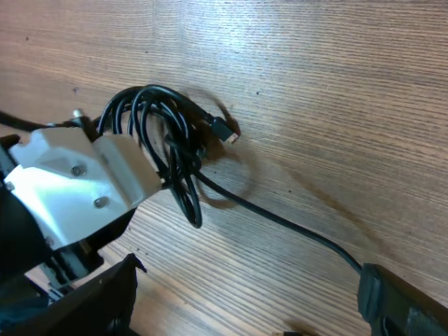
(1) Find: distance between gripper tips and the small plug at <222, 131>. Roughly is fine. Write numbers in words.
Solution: twenty centimetres
